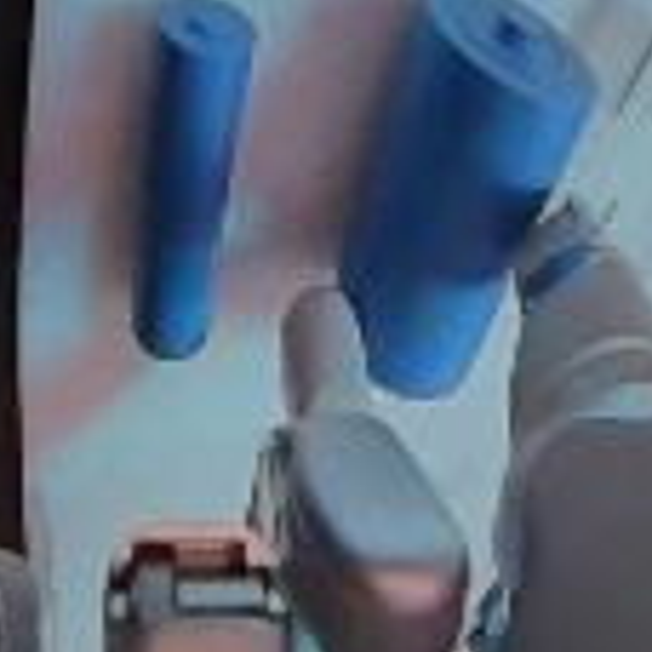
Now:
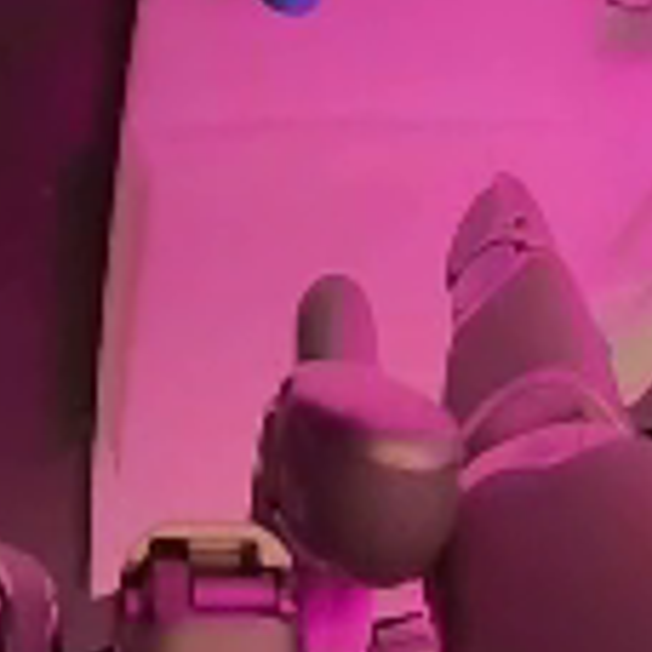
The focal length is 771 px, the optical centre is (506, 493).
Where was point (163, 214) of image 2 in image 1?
[81, 537]
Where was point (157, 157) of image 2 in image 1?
[65, 489]
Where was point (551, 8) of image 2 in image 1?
hidden
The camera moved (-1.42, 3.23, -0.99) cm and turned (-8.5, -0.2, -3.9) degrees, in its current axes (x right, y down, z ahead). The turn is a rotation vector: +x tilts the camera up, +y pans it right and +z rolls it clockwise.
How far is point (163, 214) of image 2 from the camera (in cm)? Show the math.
In image 1: (81, 537)
Lens distortion: too large to triangulate
Estimated depth ≈ 17.5 cm
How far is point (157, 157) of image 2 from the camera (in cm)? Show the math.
In image 1: (65, 489)
Lens distortion: too large to triangulate
Estimated depth ≈ 16.1 cm
